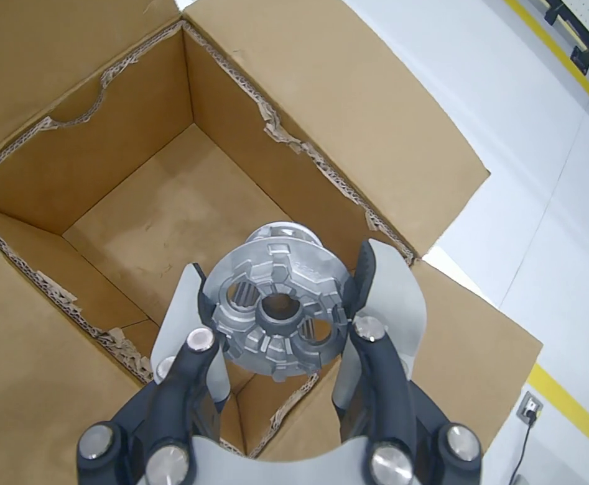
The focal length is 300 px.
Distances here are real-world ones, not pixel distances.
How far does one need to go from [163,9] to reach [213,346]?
29.3 cm

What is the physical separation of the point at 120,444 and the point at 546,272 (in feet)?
5.668

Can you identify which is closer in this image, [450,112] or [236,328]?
[236,328]

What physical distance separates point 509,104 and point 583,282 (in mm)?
921

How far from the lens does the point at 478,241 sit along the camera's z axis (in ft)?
4.160

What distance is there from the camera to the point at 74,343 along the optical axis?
20.5 centimetres

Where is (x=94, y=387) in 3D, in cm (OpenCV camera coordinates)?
(-14.1, 10.3, 20.3)

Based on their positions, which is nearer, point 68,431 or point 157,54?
point 68,431

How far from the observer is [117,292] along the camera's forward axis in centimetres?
32.8

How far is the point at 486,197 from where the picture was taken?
4.317ft

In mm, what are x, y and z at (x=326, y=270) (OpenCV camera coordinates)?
(10, 11, 107)

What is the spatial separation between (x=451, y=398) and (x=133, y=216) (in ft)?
1.261

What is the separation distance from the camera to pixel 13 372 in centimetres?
18.7

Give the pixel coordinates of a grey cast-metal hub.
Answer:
[278, 311]

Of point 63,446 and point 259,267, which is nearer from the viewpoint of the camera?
point 259,267

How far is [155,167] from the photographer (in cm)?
38.4

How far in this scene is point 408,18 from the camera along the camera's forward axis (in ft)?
4.520

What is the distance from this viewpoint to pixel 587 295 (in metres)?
1.374
